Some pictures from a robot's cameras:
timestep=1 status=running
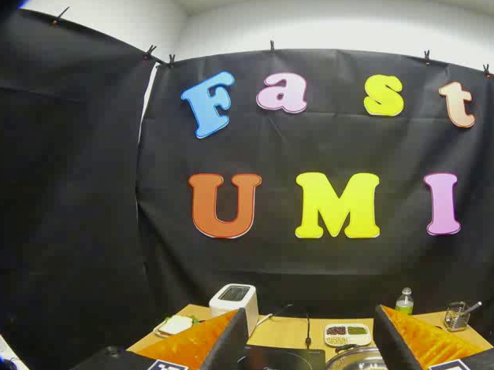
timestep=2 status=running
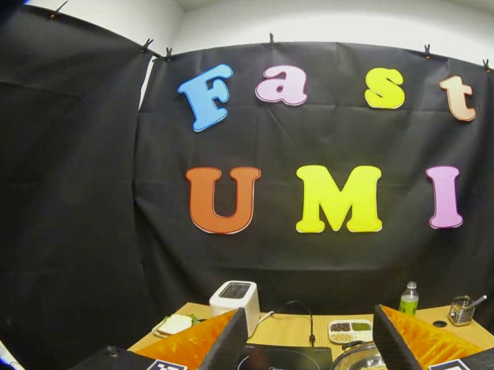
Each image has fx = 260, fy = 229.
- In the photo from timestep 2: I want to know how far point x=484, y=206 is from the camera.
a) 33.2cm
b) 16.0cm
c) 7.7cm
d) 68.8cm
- d
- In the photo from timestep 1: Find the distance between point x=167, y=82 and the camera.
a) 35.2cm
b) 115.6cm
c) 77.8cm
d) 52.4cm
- b
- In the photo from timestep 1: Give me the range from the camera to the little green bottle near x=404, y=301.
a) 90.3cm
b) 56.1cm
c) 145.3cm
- b
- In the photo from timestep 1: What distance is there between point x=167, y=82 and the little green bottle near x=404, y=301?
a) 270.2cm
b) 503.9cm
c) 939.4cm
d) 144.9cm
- d
